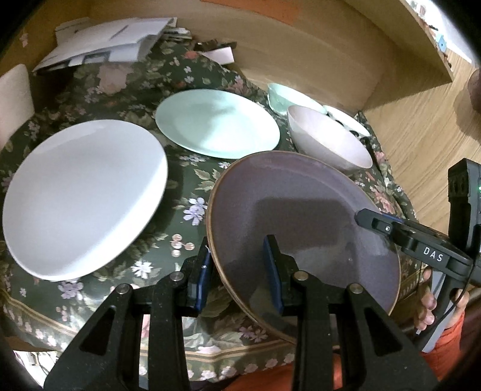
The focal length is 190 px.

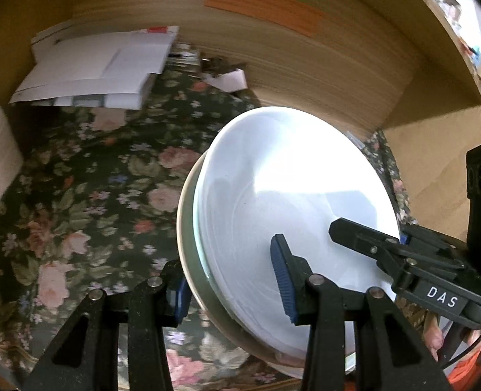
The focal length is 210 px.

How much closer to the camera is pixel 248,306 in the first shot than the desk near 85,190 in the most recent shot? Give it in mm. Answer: 114 millimeters
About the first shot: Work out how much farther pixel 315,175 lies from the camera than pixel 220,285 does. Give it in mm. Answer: 75 millimeters
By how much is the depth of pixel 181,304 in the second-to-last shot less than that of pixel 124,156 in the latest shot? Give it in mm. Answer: 178 millimeters
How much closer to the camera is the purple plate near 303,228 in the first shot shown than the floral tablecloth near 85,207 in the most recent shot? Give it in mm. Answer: 26 millimeters
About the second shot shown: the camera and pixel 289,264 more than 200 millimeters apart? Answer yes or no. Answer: No
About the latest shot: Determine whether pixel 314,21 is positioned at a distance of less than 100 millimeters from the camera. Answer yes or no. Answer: No
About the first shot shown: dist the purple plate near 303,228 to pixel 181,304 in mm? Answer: 127 millimeters
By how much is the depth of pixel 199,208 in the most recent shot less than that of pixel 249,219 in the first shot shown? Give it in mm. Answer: 69 millimeters
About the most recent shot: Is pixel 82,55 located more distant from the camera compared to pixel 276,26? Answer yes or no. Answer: No
